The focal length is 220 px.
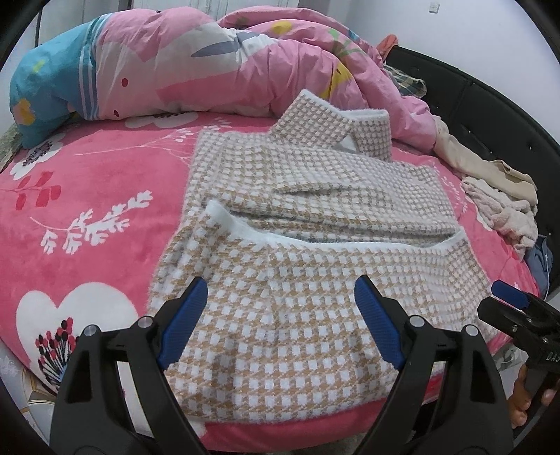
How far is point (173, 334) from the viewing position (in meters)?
0.07

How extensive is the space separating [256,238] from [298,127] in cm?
24.5

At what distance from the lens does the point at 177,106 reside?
0.40 metres

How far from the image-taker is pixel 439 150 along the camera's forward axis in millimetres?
519

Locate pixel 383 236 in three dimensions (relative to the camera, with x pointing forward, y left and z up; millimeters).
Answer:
(230, -119, -16)

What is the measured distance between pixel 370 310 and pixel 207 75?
454 millimetres

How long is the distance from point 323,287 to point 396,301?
9.6 cm

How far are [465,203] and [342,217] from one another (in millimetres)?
451

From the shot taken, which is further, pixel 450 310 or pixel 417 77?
pixel 417 77

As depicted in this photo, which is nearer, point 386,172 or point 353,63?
point 386,172

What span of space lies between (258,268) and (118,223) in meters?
0.18

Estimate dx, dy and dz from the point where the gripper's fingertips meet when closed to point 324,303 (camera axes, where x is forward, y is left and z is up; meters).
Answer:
(0.040, -0.037, -0.034)

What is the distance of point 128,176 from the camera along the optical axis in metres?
0.25

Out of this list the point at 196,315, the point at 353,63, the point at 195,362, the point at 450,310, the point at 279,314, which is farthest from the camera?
the point at 353,63

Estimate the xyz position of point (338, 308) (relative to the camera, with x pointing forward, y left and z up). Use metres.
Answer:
(0.169, -0.049, -0.073)

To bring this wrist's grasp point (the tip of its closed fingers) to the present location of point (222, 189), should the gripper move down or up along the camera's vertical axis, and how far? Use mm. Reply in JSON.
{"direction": "up", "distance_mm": 69}

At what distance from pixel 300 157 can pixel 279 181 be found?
6.8 centimetres

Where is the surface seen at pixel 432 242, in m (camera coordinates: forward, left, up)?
(0.250, -0.215, -0.027)

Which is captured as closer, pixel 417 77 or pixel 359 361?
pixel 359 361

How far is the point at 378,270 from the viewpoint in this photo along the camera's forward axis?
0.19m

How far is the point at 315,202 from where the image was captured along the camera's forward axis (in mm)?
235

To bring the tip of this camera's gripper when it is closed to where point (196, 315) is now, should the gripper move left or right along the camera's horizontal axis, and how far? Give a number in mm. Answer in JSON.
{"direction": "left", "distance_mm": 42}

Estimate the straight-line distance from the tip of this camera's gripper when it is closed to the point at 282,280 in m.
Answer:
0.05

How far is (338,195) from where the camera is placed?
0.25 meters

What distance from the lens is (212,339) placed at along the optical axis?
142 millimetres

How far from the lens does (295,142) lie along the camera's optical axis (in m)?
0.35

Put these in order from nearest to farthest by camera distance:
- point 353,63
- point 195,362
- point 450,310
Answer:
1. point 195,362
2. point 450,310
3. point 353,63
